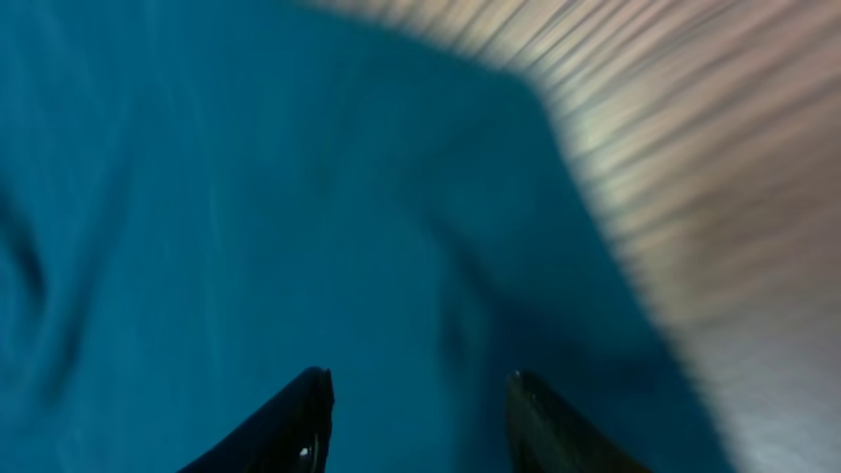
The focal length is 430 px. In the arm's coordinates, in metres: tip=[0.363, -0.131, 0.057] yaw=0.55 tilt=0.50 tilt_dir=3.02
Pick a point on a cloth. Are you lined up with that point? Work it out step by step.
Cloth: at (291, 202)
Going straight down, the gripper lands at: (486, 312)
Offset right in the image ≈ -0.086 m
Offset up in the image ≈ 0.036 m
Image right, in the arm's axes = (cos(yaw), sin(yaw)) = (cos(0.55), sin(0.55)) = (0.853, 0.523)
Image up, in the arm's axes = (-sin(yaw), cos(yaw)) = (-0.523, 0.853)
Move = offset right × image right + offset up × image up = -0.086 × (0.853, 0.523) + 0.036 × (-0.523, 0.853) = (-0.092, -0.014) m
Goal = tip + move = (0.363, -0.131) + (-0.092, -0.014) = (0.271, -0.145) m
Distance to move = √((-0.092)² + (-0.014)²) = 0.093 m
Lined up (within 0.02 m)? 0.093 ≥ 0.02, so no
